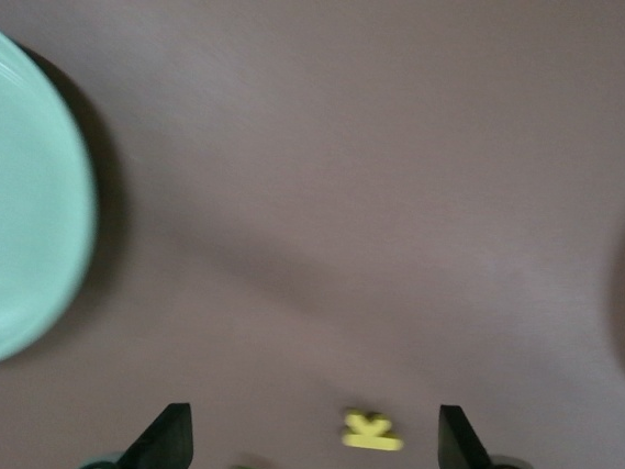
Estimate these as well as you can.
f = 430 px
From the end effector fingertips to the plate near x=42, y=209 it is 20.5 cm.
